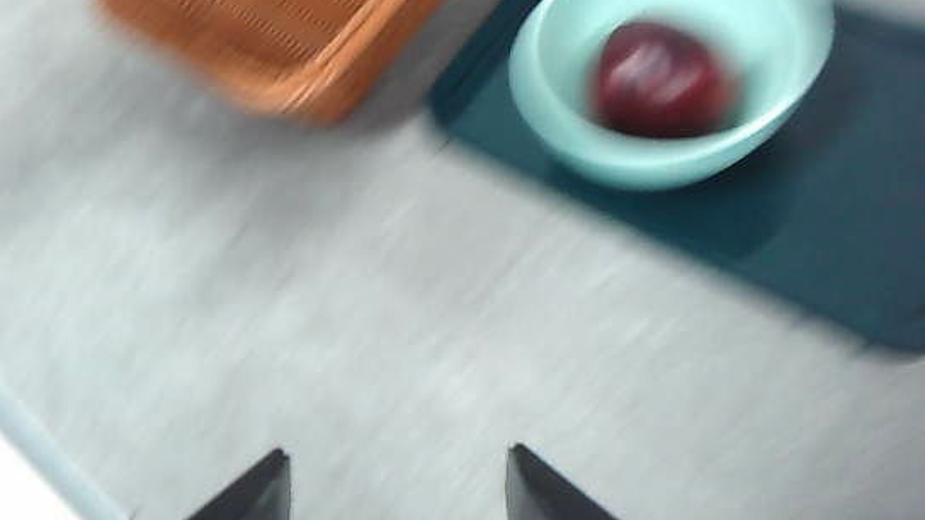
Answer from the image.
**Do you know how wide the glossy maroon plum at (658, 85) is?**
It measures about 5.8 cm.

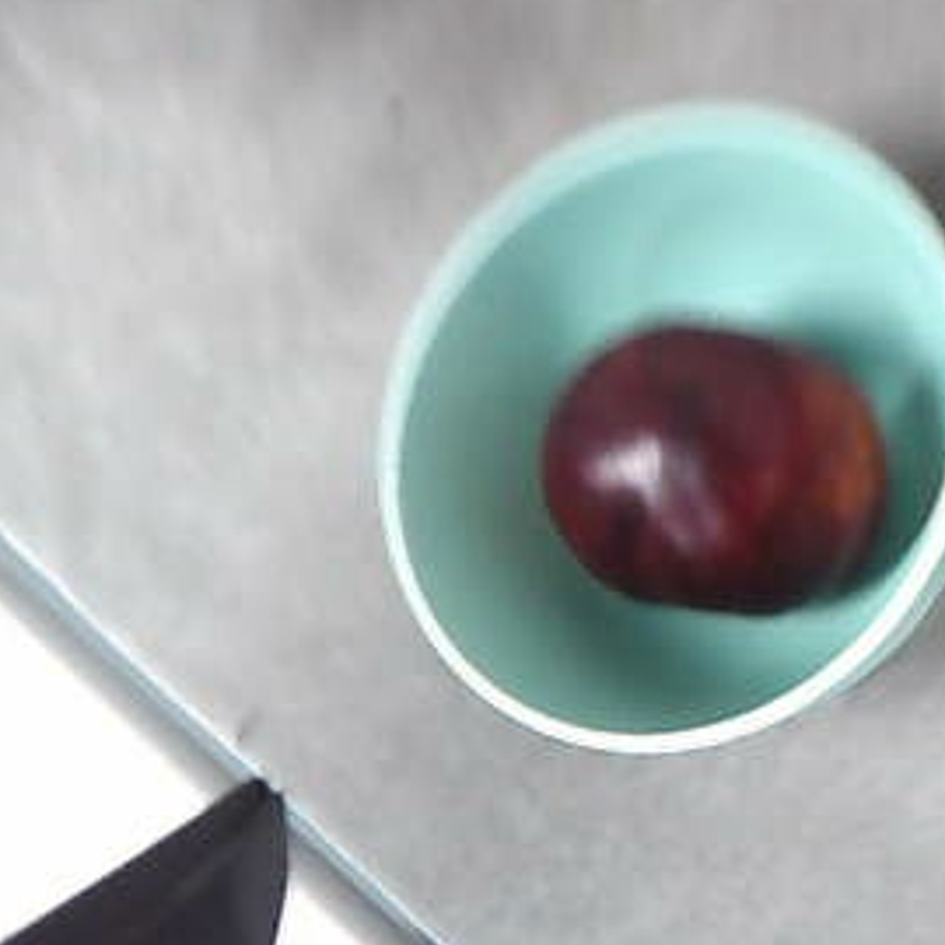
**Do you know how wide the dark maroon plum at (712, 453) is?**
It measures about 6.4 cm.

